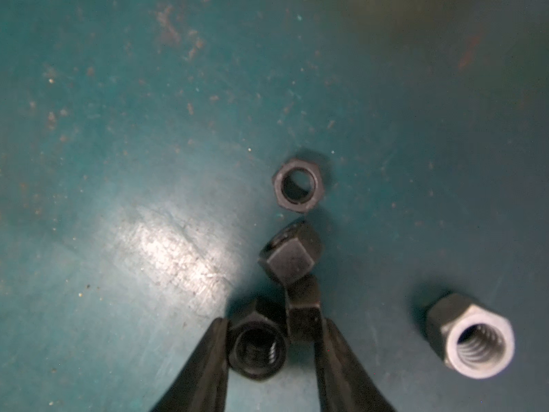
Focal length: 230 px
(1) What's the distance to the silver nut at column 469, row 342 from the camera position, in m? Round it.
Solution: 0.10 m
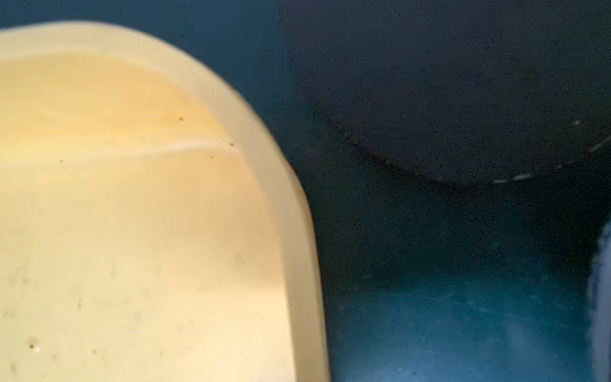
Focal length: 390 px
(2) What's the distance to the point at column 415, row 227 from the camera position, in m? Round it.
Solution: 0.13 m
